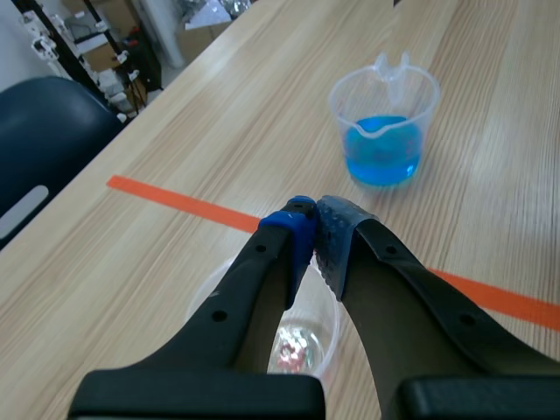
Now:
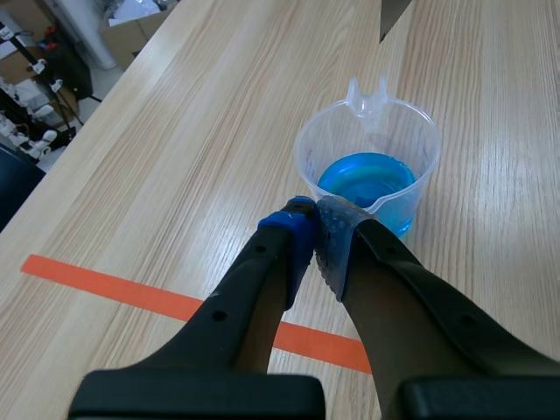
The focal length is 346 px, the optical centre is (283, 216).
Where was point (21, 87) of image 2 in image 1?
[103, 74]
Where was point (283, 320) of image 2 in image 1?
hidden
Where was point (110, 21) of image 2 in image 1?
[186, 25]
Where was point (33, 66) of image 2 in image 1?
[118, 56]
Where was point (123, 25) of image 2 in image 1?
[197, 30]
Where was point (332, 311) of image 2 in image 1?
hidden
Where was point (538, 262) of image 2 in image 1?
[515, 207]
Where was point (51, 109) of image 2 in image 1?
[124, 97]
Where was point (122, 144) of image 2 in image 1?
[193, 104]
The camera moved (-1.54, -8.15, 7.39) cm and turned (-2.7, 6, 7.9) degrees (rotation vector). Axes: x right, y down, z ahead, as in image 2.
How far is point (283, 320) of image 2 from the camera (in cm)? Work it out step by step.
In image 1: hidden, so can't triangulate
Estimated depth ~ 26.0 cm
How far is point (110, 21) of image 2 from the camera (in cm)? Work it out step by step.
In image 1: (186, 25)
Lens distortion: small
Corrected for the turn = (186, 25) rotated by (2.7, -6, -7.9) degrees = (114, 14)
Shift in y = 14 - 21 = -7 px, too small to triangulate
Estimated depth ~ 192.6 cm
